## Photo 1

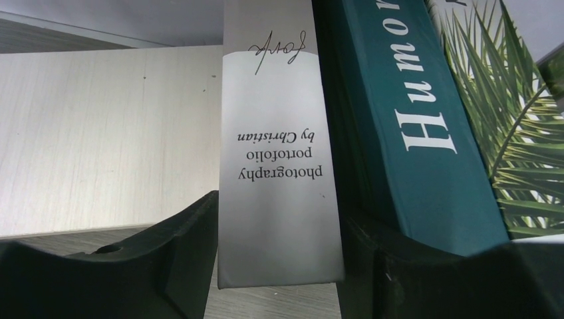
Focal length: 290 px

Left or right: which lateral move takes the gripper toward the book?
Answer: right
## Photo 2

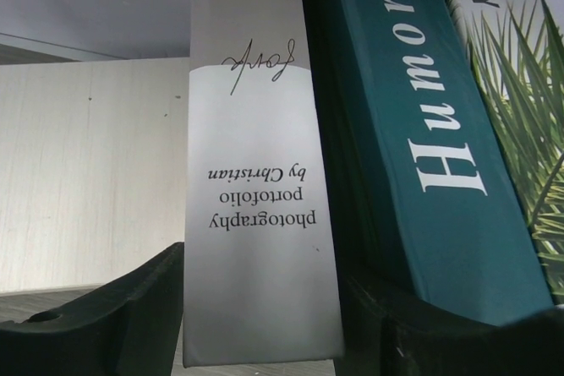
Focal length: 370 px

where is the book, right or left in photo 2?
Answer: right
